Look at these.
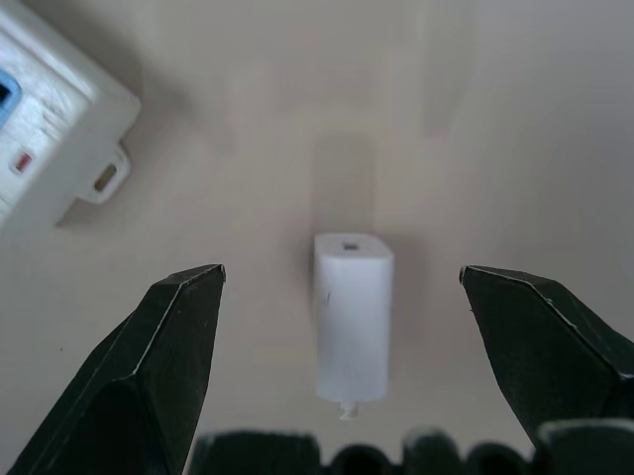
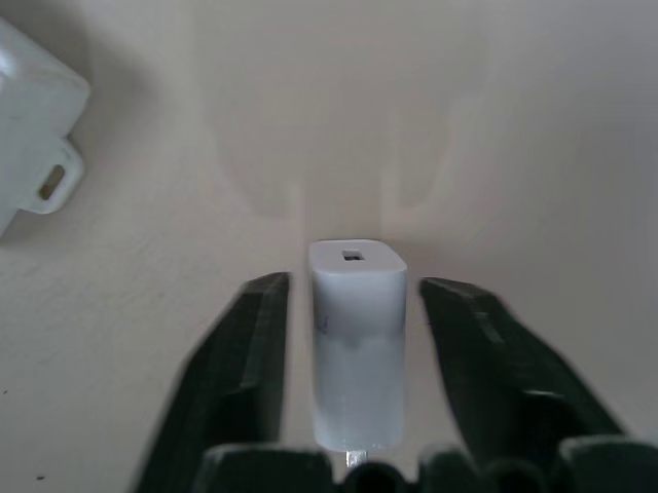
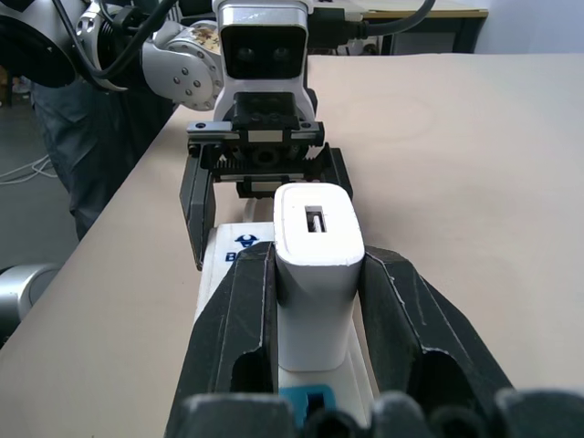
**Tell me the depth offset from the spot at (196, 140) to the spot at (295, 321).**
-9.0 cm.

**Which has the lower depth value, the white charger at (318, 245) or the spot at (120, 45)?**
The white charger at (318, 245).

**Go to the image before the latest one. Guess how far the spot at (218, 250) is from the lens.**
12.6 cm.

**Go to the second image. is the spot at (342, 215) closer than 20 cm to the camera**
Yes.

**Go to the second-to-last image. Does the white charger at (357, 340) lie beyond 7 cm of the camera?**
Yes.

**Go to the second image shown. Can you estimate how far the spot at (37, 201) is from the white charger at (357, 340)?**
9.5 cm.

